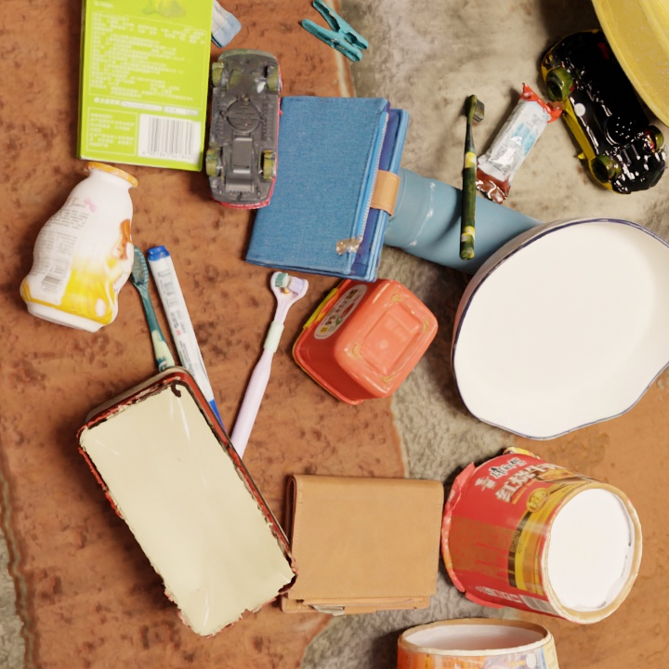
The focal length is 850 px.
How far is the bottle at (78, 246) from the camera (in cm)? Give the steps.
Opposite edges: (111, 166), (61, 325)
Actual size ≈ 11.1 cm
Size in pixels = √((111 − 61)² + (325 − 166)²) = 167 px
Distance = focal length × actual size / size in pixels = 850 × 11.1 / 167 = 56.5 cm
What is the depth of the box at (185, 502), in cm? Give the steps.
Opposite edges: (125, 393), (255, 611)
Actual size ≈ 17.3 cm
Size in pixels = √((255 − 125)² + (611 − 393)²) = 254 px
Distance = focal length × actual size / size in pixels = 850 × 17.3 / 254 = 57.9 cm
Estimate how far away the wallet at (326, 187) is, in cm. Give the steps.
Opposite edges: (349, 98), (307, 273)
Actual size ≈ 13.3 cm
Size in pixels = √((349 − 307)² + (273 − 98)²) = 180 px
Distance = focal length × actual size / size in pixels = 850 × 13.3 / 180 = 62.8 cm
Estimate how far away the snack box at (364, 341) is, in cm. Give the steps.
Opposite edges: (408, 288), (325, 390)
Actual size ≈ 10.0 cm
Size in pixels = √((408 − 325)² + (390 − 288)²) = 132 px
Distance = focal length × actual size / size in pixels = 850 × 10.0 / 132 = 64.4 cm
